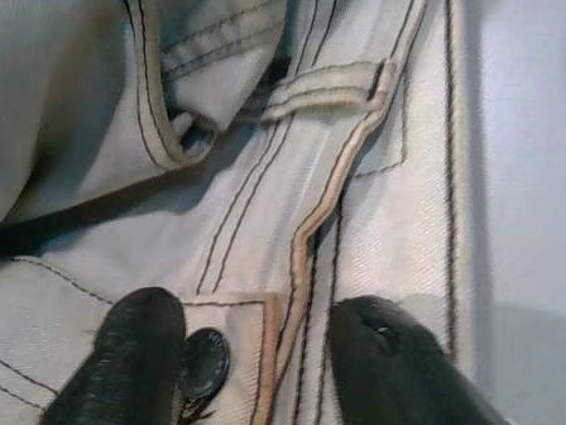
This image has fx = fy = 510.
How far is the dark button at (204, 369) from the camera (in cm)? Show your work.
Real size ≈ 1.6 cm
Opposite edges: (199, 399), (213, 329)
Apparent size = √((213 − 199)² + (399 − 329)²) = 71 px
Distance from the camera = focal length × real size ÷ apparent size = 510 × 1.6 ÷ 71 = 11.5 cm
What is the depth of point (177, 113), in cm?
14.0
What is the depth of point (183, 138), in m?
0.143
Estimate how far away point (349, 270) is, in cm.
11.1
